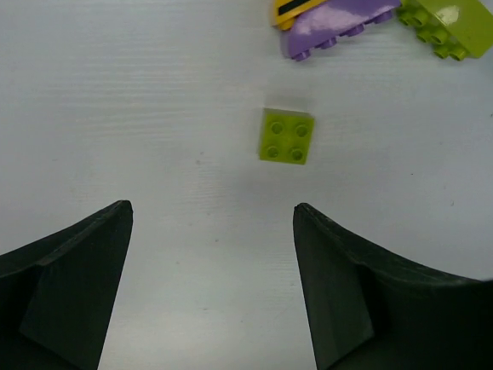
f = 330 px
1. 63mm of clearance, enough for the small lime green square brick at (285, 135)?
Yes.
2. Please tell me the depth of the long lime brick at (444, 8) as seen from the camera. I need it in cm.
17.4cm.
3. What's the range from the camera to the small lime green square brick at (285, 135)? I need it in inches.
I'd say 8.4in.
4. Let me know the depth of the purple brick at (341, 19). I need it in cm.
Depth: 17.6cm.
